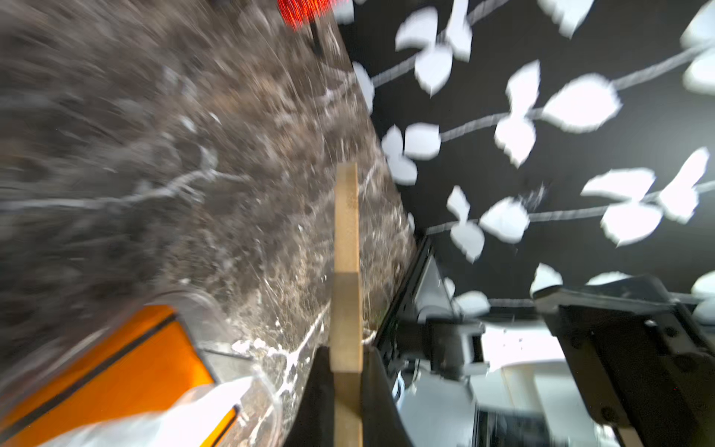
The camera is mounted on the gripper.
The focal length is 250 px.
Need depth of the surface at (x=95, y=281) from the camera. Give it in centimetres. 18.2 centimetres
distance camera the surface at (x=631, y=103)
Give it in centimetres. 42.3 centimetres
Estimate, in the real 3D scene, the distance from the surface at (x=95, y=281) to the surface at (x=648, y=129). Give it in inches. 29.8 inches
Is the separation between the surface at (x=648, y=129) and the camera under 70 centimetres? yes
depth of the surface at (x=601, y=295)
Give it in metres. 0.138 metres
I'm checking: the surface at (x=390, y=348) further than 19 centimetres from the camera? yes
